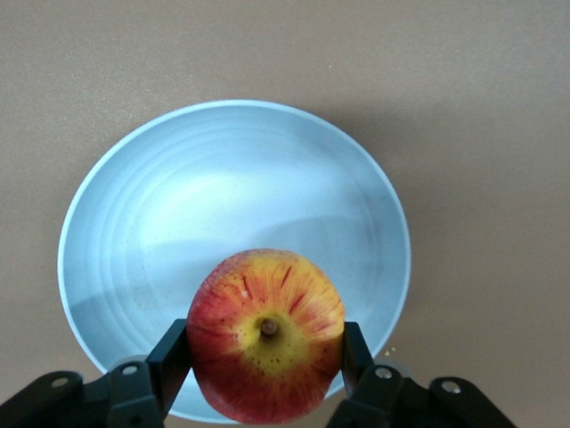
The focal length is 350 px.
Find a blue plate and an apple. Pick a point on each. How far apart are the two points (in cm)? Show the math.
Blue plate: at (215, 180), depth ≈ 20.4 cm
Apple: at (265, 325), depth ≈ 13.6 cm
Difference in the image plane ≈ 7.3 cm
Depth difference = 20.4 − 13.6 = 6.8 cm
Straight-line distance = √(difference in the image plane² + depth difference²) = √(7.3² + 6.8²) = 10.0 cm
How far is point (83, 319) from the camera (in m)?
0.194
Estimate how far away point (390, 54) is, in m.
0.201
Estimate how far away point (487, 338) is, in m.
0.263
